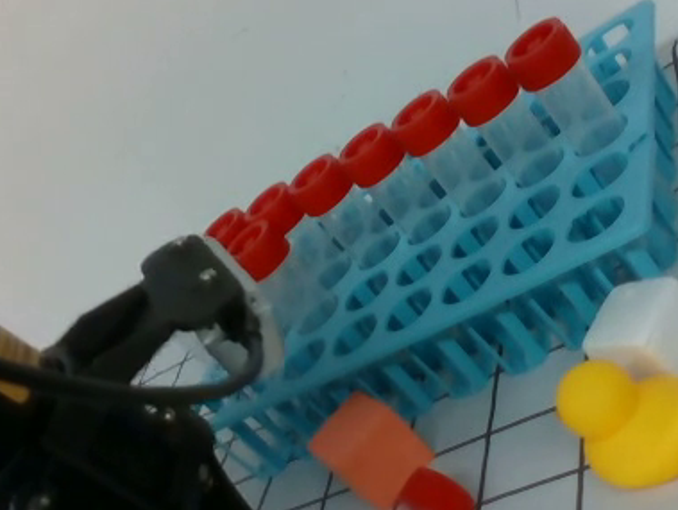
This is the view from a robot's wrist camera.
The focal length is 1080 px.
Depth-wise, of the spot at pixel [573, 469] and the spot at pixel [476, 113], the nearer is the spot at pixel [573, 469].
Depth-wise, of the spot at pixel [403, 210] and the white cube at pixel [644, 328], the nearer is the white cube at pixel [644, 328].
Depth-wise, of the spot at pixel [24, 292] and the spot at pixel [482, 367], the nearer is the spot at pixel [482, 367].
In camera coordinates, the spot at pixel [65, 99] has a depth of 72 cm.
Straight-line distance, the spot at pixel [573, 469] to the white cube at pixel [644, 328]: 6 cm.
The spot at pixel [33, 9] appears at a camera distance of 68 cm.
From the spot at pixel [24, 292] to the spot at pixel [33, 9] it is 25 cm.
As the crow flies, the spot at pixel [65, 99] to the spot at pixel [482, 367] is 38 cm.
